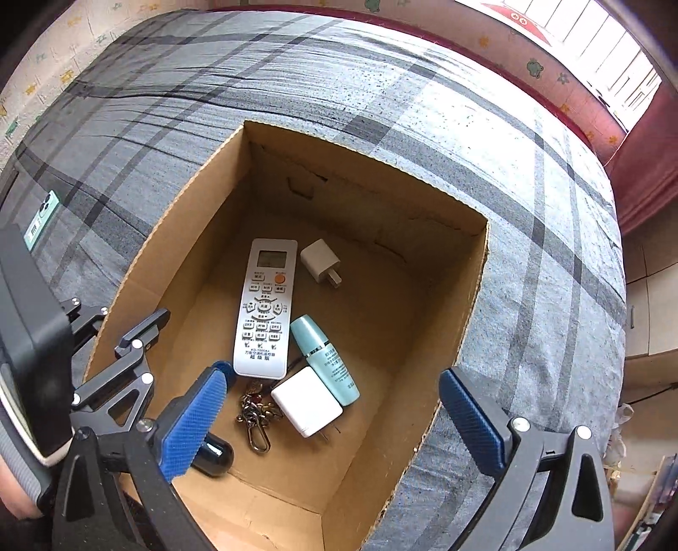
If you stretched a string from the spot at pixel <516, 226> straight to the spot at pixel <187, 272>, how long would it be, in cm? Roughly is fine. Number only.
42
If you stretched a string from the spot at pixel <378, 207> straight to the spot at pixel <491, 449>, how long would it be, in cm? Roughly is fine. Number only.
20
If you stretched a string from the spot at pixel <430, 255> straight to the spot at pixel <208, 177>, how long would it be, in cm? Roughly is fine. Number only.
21
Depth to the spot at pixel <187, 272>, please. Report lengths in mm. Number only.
209
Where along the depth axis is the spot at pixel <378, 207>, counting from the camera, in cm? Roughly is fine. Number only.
21
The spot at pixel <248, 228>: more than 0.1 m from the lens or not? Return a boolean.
true
